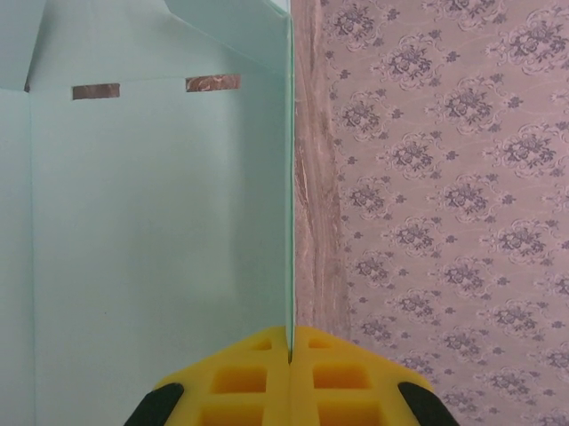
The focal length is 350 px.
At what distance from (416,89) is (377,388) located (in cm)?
43.5

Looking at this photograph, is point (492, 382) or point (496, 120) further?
point (492, 382)

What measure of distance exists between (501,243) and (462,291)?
0.294ft

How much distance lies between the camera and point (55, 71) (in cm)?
11.2

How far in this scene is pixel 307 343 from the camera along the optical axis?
0.082 metres

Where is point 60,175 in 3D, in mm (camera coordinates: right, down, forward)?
(-73, -12, 112)

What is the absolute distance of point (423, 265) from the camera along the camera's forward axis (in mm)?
504

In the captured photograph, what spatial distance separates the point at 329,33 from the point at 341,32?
16 mm

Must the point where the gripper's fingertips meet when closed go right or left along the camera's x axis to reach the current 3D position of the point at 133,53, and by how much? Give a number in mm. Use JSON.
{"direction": "left", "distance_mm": 51}

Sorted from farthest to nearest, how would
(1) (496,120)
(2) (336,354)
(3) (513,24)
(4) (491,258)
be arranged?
(4) (491,258), (1) (496,120), (3) (513,24), (2) (336,354)

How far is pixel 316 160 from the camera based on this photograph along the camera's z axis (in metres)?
0.417

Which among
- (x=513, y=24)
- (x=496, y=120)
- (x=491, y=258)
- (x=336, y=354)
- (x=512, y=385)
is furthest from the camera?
(x=512, y=385)

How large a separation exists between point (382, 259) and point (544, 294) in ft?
0.687

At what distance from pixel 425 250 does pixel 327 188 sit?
17.5cm

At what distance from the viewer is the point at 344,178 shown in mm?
507

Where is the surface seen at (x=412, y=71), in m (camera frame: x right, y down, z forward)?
(0.155, -0.174, 0.422)

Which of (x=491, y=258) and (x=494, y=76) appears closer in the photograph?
(x=494, y=76)

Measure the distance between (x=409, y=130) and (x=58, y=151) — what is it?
0.418 m

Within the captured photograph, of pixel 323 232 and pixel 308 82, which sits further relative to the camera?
pixel 323 232

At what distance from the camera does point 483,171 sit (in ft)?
1.408

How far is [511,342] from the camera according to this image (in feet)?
1.609

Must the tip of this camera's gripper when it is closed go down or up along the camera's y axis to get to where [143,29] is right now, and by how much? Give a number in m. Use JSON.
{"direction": "up", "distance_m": 0.096}

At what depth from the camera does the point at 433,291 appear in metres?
0.512

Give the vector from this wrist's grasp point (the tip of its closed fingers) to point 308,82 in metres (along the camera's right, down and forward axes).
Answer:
(0.025, -0.182, 0.297)

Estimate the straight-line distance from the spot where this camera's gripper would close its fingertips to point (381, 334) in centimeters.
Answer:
53.4

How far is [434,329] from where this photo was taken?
1.749ft

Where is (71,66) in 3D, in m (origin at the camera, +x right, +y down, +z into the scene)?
(-0.070, -0.048, 0.113)
